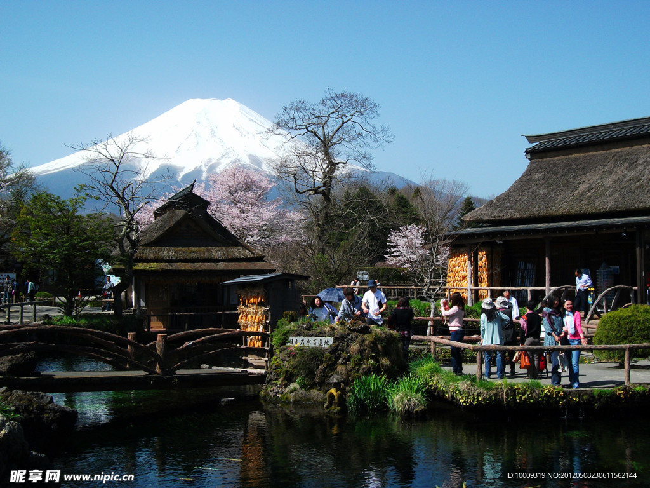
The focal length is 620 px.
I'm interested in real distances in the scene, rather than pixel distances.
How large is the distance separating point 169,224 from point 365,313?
692 inches

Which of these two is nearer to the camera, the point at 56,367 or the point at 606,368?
the point at 606,368

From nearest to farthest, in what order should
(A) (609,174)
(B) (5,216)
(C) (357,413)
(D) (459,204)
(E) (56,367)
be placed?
(C) (357,413)
(E) (56,367)
(A) (609,174)
(B) (5,216)
(D) (459,204)

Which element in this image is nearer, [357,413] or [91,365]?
[357,413]

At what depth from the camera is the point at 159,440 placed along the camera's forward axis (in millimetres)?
11414

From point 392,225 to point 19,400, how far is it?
34.8 meters

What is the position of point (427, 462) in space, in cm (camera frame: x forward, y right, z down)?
(959, 159, 339)

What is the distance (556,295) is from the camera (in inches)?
845

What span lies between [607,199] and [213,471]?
18.8 m

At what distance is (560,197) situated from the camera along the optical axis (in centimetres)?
2495

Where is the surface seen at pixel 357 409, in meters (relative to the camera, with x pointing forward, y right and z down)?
(12.78, 0.66, 3.42)

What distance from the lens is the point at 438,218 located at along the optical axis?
32000mm

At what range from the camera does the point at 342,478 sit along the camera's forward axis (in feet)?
29.5

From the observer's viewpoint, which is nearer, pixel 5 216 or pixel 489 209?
pixel 489 209

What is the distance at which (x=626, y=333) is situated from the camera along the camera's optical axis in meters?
14.1

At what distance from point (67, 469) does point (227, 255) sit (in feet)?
66.2

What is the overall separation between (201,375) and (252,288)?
4.64 m

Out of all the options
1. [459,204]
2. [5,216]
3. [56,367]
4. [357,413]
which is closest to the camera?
[357,413]

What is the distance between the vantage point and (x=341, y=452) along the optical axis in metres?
10.2

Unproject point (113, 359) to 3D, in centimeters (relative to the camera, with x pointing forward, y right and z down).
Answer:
(1387, -474, 260)

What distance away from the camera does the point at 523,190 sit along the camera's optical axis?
2709 cm

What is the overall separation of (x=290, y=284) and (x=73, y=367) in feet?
25.6

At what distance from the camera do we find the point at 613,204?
2238 centimetres
